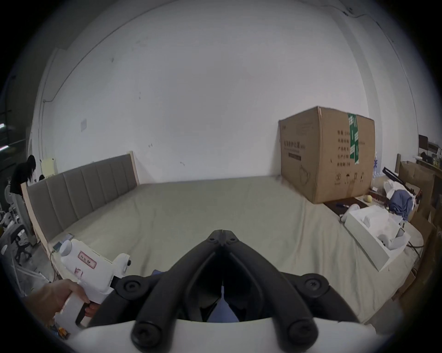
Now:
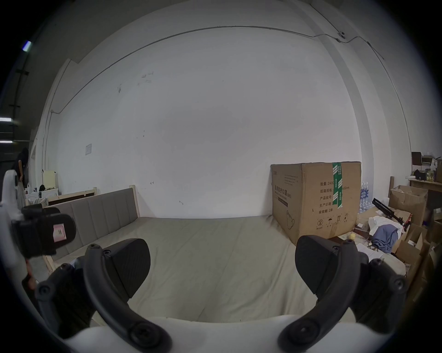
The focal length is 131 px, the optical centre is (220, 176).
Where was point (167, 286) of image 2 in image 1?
[165, 251]
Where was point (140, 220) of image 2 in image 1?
[139, 187]
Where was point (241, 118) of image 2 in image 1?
[245, 72]
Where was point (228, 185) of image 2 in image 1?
[233, 141]
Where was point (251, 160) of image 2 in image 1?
[258, 115]
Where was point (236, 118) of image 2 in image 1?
[239, 73]
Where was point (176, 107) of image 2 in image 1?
[174, 65]
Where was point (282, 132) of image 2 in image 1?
[290, 89]
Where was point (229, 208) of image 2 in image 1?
[235, 166]
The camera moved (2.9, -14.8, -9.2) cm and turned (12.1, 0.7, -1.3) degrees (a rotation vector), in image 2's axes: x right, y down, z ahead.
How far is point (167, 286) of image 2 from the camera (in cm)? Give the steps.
In image 1: (165, 251)
Lens distortion: too large to triangulate
Depth: about 40.8 cm
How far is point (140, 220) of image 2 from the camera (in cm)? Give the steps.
In image 1: (139, 187)
Lens distortion: too large to triangulate
Depth: about 120.3 cm
